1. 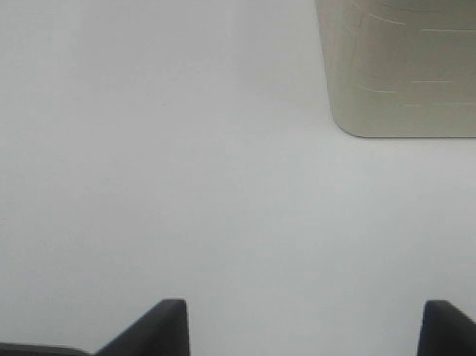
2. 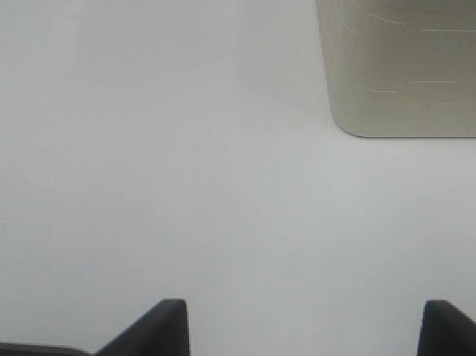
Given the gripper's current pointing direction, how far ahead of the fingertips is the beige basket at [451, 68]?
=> The beige basket at [451, 68] is 23.1 cm ahead.
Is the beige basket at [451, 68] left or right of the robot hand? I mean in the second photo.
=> The beige basket at [451, 68]? right.
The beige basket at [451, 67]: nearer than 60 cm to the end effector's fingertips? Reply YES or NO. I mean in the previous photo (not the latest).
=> YES.
